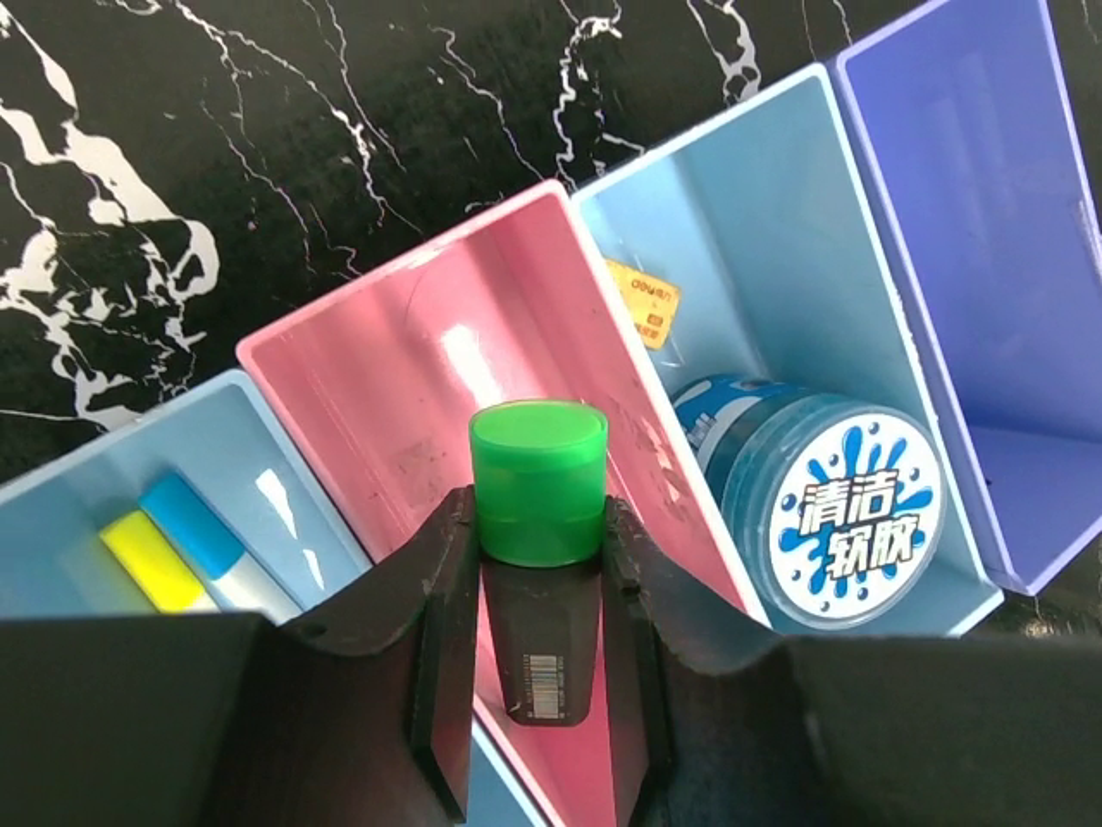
Which side of centre would the light blue bin at (748, 214) appear on in a copy of this photo wrongly mirrored left-to-right twice, left or right?
a: left
b: right
Answer: b
A vertical line starts at the photo's centre and slides sideways. To reach a side edge without ever crossing the blue cap at (174, 507), which way should it slide, left or right?
a: right
b: left
Answer: a
